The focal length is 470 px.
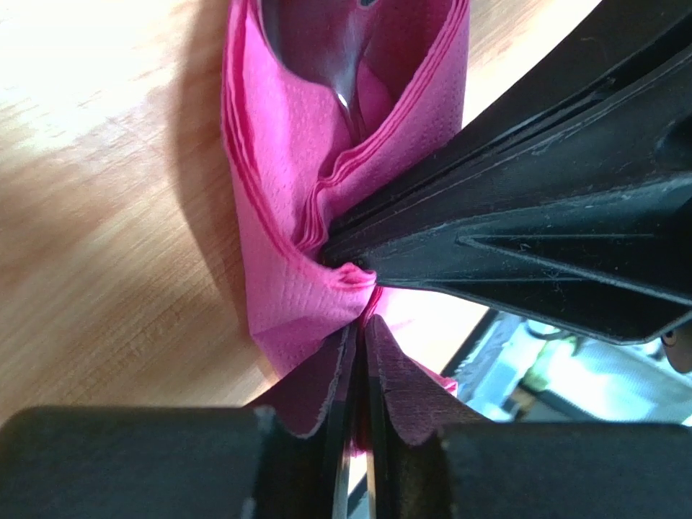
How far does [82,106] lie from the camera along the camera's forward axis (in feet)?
0.206

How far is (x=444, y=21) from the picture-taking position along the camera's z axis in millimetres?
97

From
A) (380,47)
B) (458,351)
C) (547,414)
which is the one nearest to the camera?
(380,47)

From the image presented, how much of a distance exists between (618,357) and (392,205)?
14.905ft

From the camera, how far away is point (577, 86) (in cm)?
7.8

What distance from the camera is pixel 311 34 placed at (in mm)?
85

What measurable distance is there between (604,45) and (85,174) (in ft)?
0.277

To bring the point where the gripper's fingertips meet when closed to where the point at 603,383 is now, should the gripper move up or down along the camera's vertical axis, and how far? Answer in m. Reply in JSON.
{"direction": "down", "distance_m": 1.024}

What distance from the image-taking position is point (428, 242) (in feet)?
0.328

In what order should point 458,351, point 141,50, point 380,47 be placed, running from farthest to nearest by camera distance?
point 458,351, point 380,47, point 141,50

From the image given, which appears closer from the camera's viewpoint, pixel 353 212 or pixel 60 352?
pixel 60 352

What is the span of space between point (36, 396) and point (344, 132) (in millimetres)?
75

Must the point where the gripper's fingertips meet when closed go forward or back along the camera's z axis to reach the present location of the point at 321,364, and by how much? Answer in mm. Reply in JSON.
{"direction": "back", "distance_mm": 51}

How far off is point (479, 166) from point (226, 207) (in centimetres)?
5.0

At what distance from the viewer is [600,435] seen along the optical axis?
3.1 centimetres

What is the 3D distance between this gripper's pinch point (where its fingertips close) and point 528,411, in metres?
4.207

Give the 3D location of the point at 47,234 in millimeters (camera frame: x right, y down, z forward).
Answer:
(-42, -3, 67)

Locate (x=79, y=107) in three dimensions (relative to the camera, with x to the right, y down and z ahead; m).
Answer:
(-0.035, -0.020, 0.062)

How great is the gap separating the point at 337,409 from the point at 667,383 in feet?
15.201

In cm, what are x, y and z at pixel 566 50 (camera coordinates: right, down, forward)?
(4.0, -3.8, 8.3)

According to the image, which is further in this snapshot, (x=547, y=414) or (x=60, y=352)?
(x=547, y=414)

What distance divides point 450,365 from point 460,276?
0.253 meters

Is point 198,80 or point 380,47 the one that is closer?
point 198,80

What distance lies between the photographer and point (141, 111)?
69 millimetres

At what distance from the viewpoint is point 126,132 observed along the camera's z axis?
0.069 metres

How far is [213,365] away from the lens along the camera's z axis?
0.113m

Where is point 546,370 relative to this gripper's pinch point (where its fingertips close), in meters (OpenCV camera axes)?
(1.741, 0.945, 3.851)
